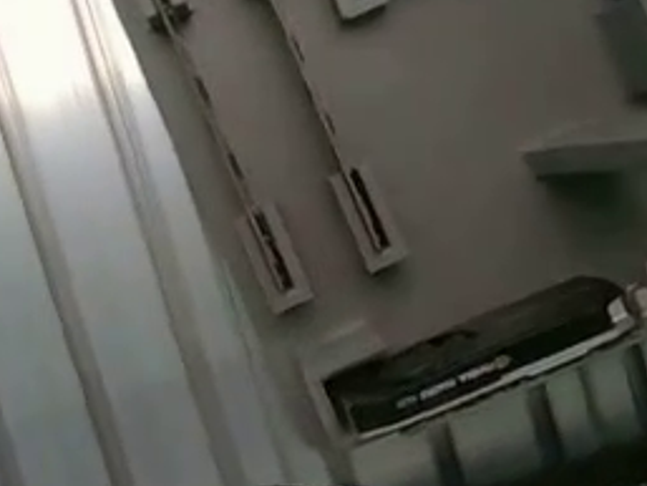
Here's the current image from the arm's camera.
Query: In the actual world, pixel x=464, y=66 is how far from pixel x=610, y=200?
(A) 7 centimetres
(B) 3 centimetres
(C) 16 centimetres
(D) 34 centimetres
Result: A
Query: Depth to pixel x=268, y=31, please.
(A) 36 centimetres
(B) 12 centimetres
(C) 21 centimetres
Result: A
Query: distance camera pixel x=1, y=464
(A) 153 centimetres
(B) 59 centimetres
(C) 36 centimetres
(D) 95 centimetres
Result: C
